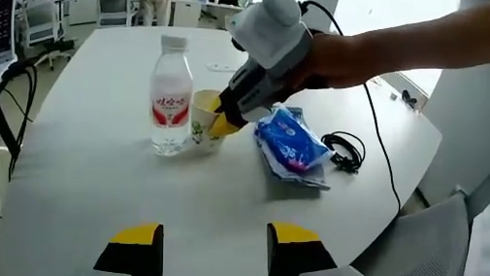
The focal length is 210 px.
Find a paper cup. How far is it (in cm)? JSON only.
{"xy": [202, 118], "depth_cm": 28.4}
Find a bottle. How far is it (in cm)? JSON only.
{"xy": [172, 78], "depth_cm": 22.8}
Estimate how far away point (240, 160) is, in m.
0.326
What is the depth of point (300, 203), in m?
0.278
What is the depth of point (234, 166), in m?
0.314
